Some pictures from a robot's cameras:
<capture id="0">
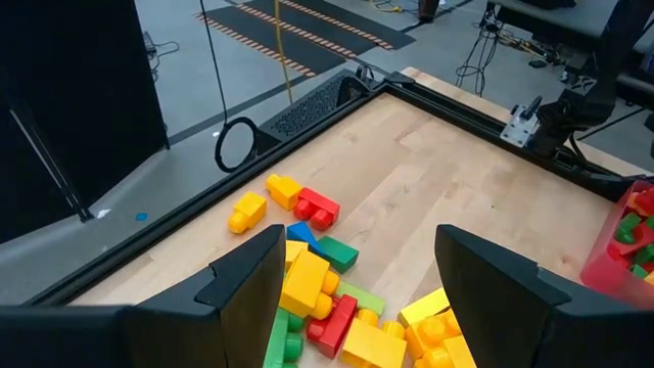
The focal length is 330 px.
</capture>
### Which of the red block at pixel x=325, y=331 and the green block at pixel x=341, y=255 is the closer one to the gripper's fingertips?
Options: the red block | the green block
the red block

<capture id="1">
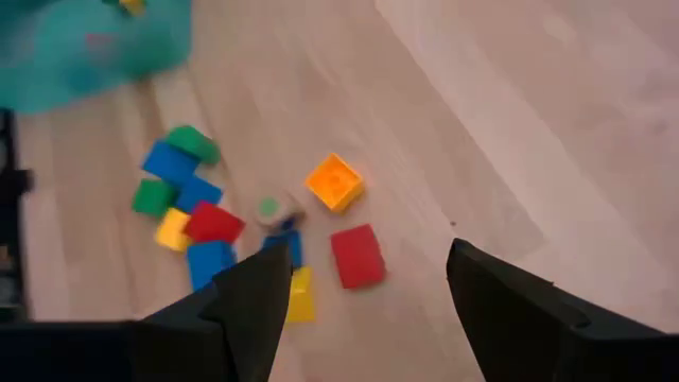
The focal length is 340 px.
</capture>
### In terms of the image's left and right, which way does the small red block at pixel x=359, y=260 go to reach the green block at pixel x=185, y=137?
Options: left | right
left

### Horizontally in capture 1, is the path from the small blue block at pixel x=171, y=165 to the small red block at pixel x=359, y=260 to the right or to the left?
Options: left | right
right

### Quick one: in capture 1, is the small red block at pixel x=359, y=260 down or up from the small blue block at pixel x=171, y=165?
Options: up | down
down

